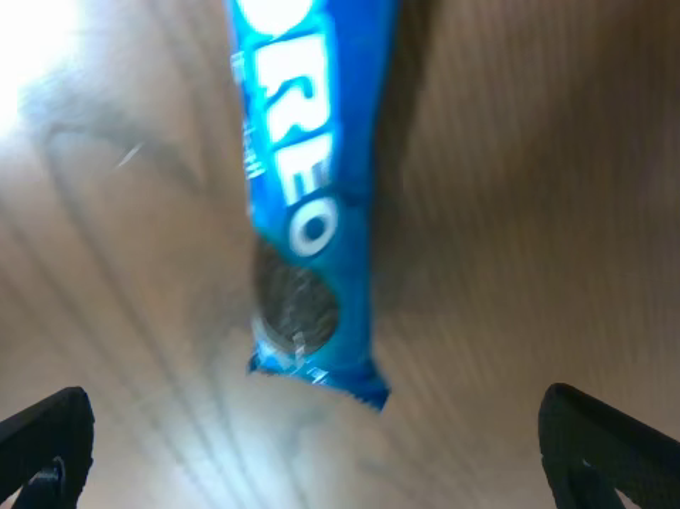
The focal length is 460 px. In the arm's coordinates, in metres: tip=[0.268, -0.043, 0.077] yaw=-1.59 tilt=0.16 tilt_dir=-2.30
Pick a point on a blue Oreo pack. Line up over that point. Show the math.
Blue Oreo pack: pixel (310, 43)
Where the gripper would land: (289, 288)
Offset right in the picture ~ 0.006 m
Offset up in the picture ~ 0.066 m
Picture right, in the arm's axes = (cos(yaw), sin(yaw)) = (cos(-1.59), sin(-1.59)) = (-0.019, -1.000)
Picture up, in the arm's axes = (-sin(yaw), cos(yaw)) = (1.000, -0.019)
Move = offset right * picture right + offset up * picture up = 0.006 * (-0.019, -1.000) + 0.066 * (1.000, -0.019) = (0.066, -0.007) m
Target = tip + move = (0.268, -0.043) + (0.066, -0.007) = (0.334, -0.050) m
Distance to move = sqrt(0.066**2 + (-0.007)**2) = 0.066 m
Lined up before the move (within 0.02 m)? 0.066 >= 0.02, so no
